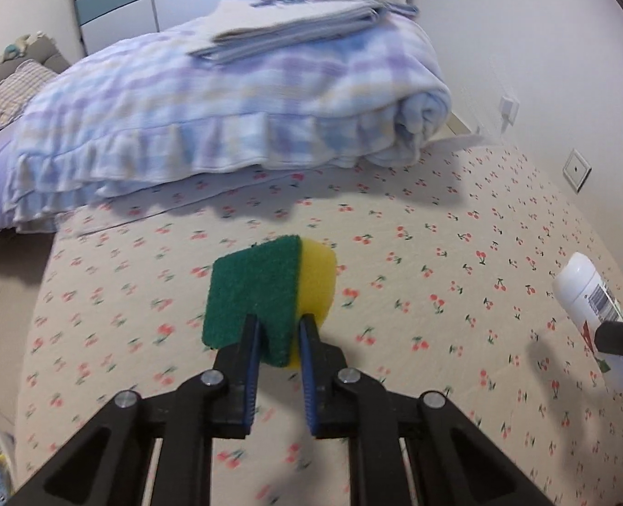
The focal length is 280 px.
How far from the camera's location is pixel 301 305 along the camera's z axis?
118mm

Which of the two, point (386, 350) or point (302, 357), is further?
point (386, 350)

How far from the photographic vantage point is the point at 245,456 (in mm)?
142

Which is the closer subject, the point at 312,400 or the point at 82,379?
the point at 312,400

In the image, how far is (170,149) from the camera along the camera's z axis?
243mm

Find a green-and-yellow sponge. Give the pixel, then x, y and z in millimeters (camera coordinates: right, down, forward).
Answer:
[268,285], at (-19, 15, 126)

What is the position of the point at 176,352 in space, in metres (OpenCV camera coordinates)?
(-0.100, 0.076, 0.186)

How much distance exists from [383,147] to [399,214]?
0.241 ft

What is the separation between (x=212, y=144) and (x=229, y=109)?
39mm

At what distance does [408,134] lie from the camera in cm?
26.9

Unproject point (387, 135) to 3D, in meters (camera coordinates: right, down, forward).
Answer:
(0.082, -0.122, 0.269)

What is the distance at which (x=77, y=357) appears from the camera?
16.7 cm

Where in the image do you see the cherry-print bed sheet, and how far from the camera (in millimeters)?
(428, 249), 259 millimeters

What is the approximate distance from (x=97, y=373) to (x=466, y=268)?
0.341 metres

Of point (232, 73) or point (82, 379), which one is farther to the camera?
point (232, 73)

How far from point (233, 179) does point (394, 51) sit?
222 millimetres

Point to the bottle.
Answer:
(589, 304)

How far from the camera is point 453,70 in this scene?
1127 mm

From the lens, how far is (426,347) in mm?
196

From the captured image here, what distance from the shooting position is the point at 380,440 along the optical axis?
0.055m

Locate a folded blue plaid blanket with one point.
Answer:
[222,116]
